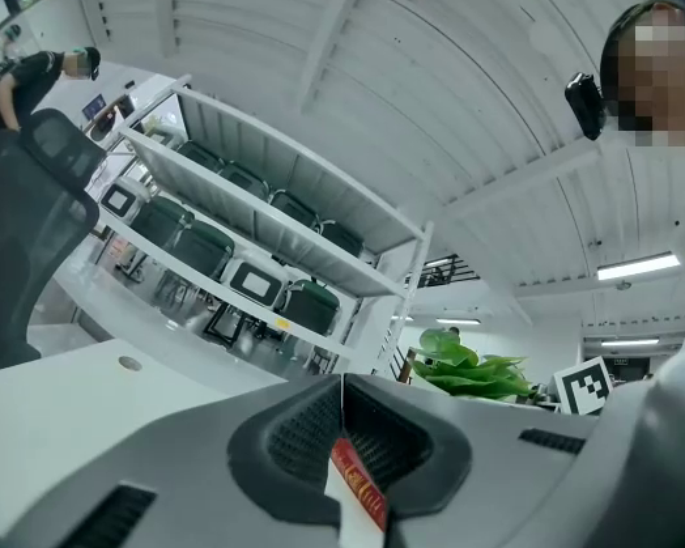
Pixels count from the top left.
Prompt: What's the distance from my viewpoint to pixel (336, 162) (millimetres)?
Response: It's 1975 millimetres away.

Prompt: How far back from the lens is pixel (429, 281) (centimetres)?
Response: That's 521.1 centimetres.

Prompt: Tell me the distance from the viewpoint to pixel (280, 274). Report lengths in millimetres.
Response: Its depth is about 1004 millimetres.

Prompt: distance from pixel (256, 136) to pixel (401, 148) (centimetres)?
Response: Roughly 144.5 centimetres.

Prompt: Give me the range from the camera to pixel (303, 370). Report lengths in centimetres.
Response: It's about 350.7 centimetres away.

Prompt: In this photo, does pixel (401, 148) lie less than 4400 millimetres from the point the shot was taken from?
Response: Yep

